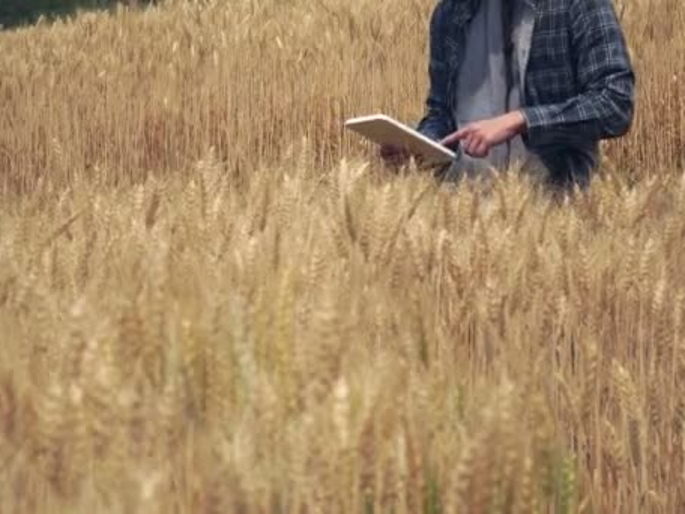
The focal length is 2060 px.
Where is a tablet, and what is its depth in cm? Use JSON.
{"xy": [400, 139], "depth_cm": 421.2}
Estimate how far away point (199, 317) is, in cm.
261.6
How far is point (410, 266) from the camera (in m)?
3.083
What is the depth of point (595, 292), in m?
3.129
